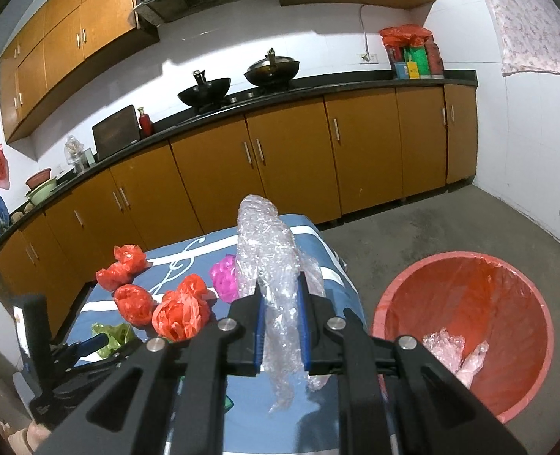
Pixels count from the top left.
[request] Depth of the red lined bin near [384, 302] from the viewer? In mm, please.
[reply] 264 millimetres.
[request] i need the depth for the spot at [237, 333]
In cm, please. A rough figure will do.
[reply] 8 centimetres.
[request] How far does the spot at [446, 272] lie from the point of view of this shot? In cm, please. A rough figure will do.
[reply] 30 centimetres.
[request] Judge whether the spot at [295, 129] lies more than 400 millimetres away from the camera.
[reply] Yes.
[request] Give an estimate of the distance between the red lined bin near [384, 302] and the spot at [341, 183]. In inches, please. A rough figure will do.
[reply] 39 inches.
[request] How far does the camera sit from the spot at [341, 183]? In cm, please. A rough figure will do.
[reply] 118 centimetres.
